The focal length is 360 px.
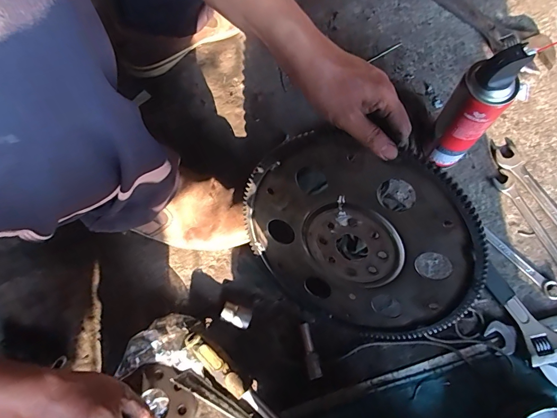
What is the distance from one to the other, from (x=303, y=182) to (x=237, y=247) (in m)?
0.183

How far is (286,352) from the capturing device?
1.753ft

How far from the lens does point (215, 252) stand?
558mm

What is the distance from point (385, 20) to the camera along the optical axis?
2.168ft

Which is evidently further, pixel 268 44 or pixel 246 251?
pixel 246 251

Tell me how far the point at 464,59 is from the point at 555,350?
49.7 centimetres

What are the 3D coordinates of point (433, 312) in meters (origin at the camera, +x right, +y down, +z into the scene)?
(0.191, 0.127, 0.428)

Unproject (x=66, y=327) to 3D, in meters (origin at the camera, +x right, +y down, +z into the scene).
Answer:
(-0.285, 0.161, 0.538)

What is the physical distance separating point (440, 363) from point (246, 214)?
34.4 centimetres

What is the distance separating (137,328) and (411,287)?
0.381 metres

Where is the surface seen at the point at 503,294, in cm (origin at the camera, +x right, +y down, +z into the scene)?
(33.2, 12.7, 50.5)

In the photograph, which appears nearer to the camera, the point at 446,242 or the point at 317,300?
the point at 446,242

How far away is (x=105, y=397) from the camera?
405 millimetres

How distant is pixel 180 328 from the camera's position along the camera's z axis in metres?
0.522

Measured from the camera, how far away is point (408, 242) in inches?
15.66

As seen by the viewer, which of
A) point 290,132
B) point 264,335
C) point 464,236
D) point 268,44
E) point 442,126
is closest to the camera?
point 268,44

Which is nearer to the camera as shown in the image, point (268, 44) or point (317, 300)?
point (268, 44)

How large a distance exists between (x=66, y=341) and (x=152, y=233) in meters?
0.182

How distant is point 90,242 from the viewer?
567mm

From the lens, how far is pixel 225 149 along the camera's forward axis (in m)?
0.625

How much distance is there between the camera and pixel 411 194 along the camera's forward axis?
56.4 centimetres

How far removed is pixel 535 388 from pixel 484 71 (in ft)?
1.416

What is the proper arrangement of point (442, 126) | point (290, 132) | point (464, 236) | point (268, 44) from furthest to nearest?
point (290, 132) → point (442, 126) → point (464, 236) → point (268, 44)
